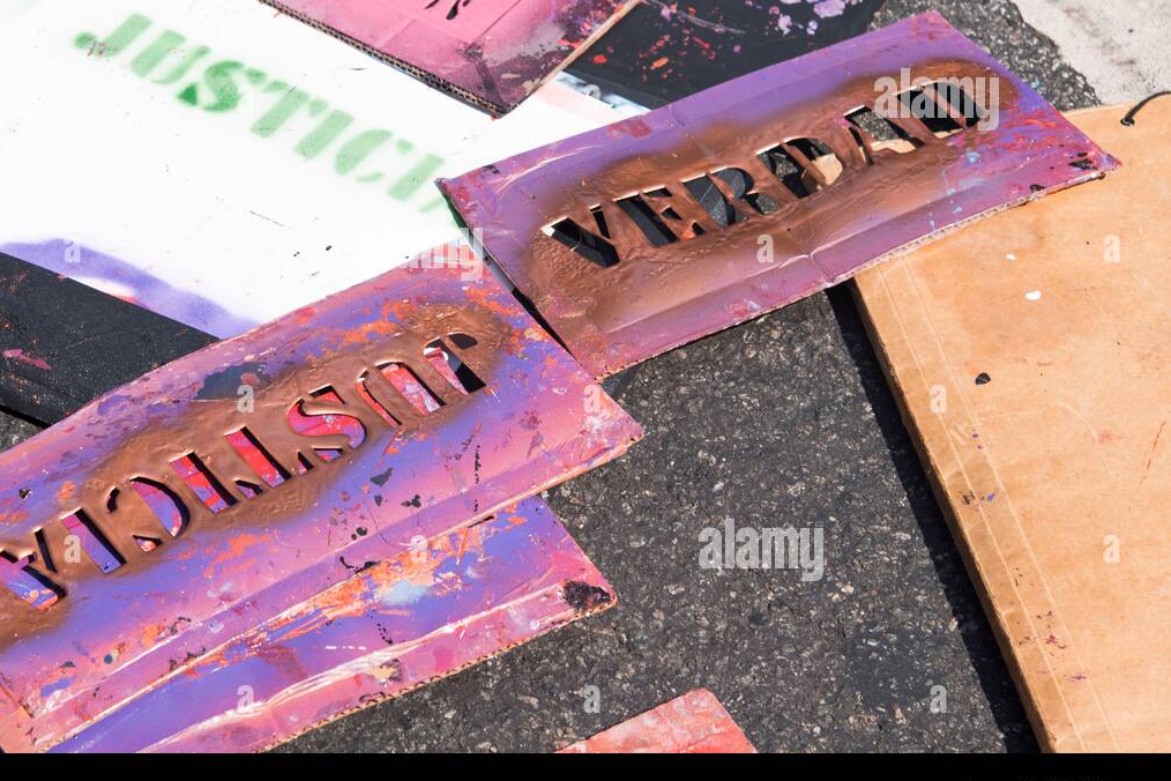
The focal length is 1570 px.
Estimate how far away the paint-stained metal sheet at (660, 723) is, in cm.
239.1
